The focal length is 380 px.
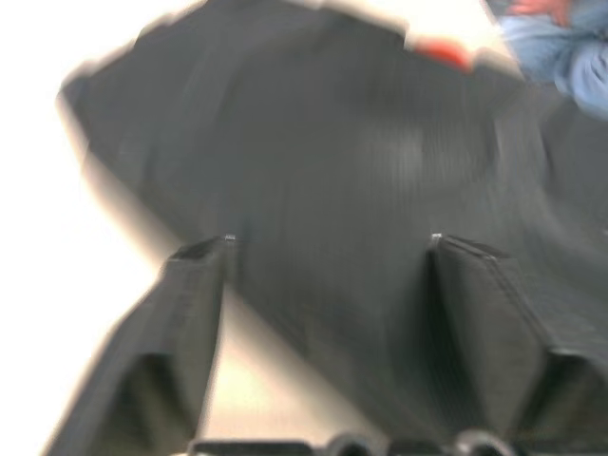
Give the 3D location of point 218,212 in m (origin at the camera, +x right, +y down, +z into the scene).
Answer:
(-0.028, -0.005, 0.122)

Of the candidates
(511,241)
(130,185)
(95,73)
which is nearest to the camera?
(511,241)

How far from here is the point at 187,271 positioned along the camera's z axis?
7.5 centimetres

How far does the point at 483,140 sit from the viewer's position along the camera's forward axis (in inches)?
5.17

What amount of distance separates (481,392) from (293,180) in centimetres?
8.0

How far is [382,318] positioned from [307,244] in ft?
0.098

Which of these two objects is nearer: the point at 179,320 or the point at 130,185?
the point at 179,320

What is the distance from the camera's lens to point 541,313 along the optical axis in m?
0.061

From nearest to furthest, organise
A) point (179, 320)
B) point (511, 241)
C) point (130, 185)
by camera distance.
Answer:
point (179, 320) < point (511, 241) < point (130, 185)

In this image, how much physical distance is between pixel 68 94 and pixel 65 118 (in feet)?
0.039

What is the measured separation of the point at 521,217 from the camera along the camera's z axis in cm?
11.5

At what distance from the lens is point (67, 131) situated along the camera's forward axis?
174mm

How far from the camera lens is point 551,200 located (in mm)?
118

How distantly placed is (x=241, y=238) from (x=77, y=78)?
135 mm

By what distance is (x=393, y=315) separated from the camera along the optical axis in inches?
3.86

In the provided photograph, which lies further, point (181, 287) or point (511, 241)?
point (511, 241)

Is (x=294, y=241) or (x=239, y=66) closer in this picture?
(x=294, y=241)

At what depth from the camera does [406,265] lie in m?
0.104

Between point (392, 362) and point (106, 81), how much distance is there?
172mm

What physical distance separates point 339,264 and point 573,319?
5.8 centimetres

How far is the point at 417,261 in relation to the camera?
0.339 ft

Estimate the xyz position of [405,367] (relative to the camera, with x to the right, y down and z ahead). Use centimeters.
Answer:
(2.5, 3.5, 9.3)

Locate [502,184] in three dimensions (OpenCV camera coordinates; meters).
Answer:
(0.064, -0.014, 0.121)
